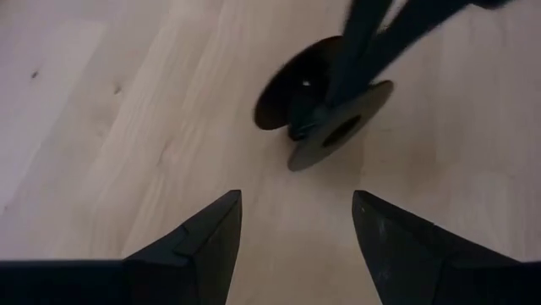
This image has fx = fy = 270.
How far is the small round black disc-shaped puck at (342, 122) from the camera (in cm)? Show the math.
True size ≈ 7.1 cm
Edge pixels: (292, 170), (387, 81)
Size in pixels = √((387 - 292)² + (170 - 81)²) = 130 px
Depth = focal length × true size / size in pixels = 270 × 7.1 / 130 = 14.7 cm
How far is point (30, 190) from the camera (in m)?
0.175
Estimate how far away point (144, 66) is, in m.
0.204
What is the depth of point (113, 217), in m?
0.166
